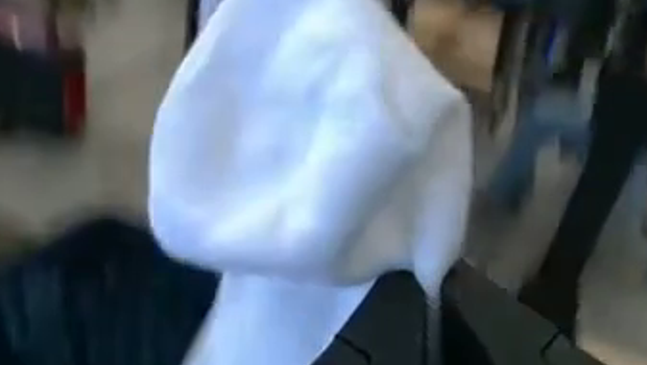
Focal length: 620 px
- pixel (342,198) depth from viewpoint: 94 mm.
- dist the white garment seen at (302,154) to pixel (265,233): 14 mm.
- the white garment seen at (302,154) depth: 99 mm.
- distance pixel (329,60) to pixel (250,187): 24 mm.
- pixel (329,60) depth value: 97 mm.
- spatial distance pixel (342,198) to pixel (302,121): 15 mm.
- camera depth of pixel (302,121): 99 mm.
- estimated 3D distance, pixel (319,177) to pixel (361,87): 15 mm.
